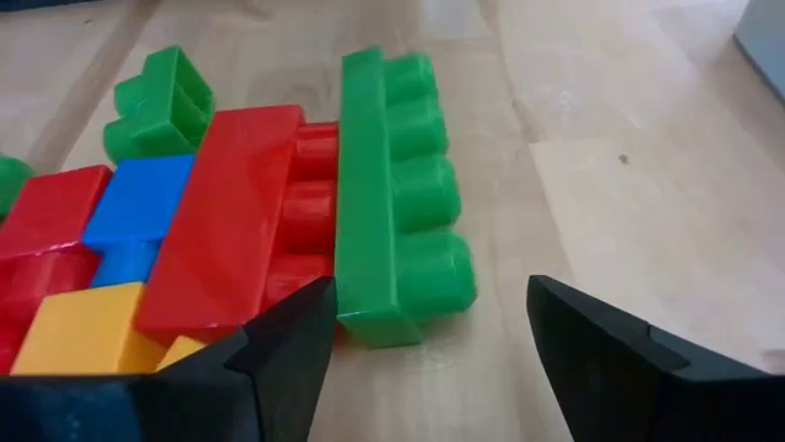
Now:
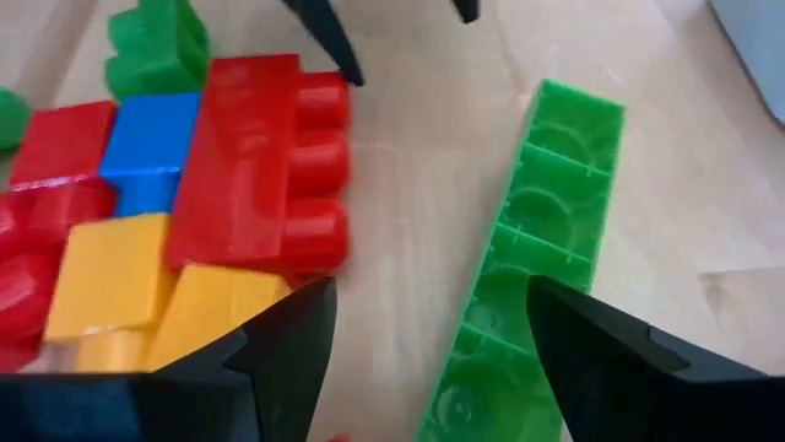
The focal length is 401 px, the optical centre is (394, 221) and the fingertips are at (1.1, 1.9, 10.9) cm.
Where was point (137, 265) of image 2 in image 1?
[103, 341]
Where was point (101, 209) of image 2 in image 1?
[79, 278]
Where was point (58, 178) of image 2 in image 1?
[39, 247]
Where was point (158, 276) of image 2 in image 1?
[125, 350]
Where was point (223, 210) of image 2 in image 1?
[203, 274]
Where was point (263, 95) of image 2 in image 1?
[259, 146]
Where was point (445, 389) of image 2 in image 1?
out of view
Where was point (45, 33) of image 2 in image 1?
[64, 104]
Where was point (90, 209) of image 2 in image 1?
[68, 278]
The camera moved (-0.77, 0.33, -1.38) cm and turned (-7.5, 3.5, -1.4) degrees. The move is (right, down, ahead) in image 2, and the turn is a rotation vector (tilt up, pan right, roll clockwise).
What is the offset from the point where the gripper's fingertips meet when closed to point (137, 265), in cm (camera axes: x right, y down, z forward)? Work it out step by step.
Match in image 1: (103, 341)
Lens distortion: small
Without the rotation = (103, 341) rotated by (7.5, -3.5, 1.4) degrees = (71, 282)
Disparity in x = 71 − 137 = -66 px
Pixels from centre = 71 − 394 = -323 px
Depth = (focal length × move right − pixels from centre × move ahead) ÷ disparity = (401 × (-0.77) − (-323) × (-1.38)) ÷ (-66) = (-308.77 − 445.74) ÷ (-66) = -754.51 ÷ (-66) = 11.4 cm
Right of the camera = (x − centre x) × depth ÷ focal length = (137 − 394) × 11.4 ÷ 401 = -7.3 cm
Down from the camera = (y − centre y) × depth ÷ focal length = (265 − 221) × 11.4 ÷ 401 = 1.3 cm
From the fingertips = (right, down, depth) − fingertips = (-7.3, 1.3, 11.4) − (1.1, 1.9, 10.9) = (-8.4, -0.6, 0.5) cm
Between the fingers? no
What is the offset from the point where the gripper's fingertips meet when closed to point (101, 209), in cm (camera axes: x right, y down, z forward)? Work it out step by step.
Match in image 1: (79, 278)
Lens distortion: small
Without the rotation = (79, 278) rotated by (7.5, -3.5, 1.4) degrees = (40, 218)
Disparity in x = 40 − 101 = -61 px
Pixels from centre = 40 − 394 = -354 px
Depth = (focal length × move right − pixels from centre × move ahead) ÷ disparity = (401 × (-0.77) − (-354) × (-1.38)) ÷ (-61) = (-308.77 − 488.52) ÷ (-61) = -797.29 ÷ (-61) = 13.1 cm
Right of the camera = (x − centre x) × depth ÷ focal length = (101 − 394) × 13.1 ÷ 401 = -9.6 cm
Down from the camera = (y − centre y) × depth ÷ focal length = (209 − 221) × 13.1 ÷ 401 = -0.4 cm
From the fingertips = (right, down, depth) − fingertips = (-9.6, -0.4, 13.1) − (1.1, 1.9, 10.9) = (-10.7, -2.3, 2.2) cm
Between the fingers? no
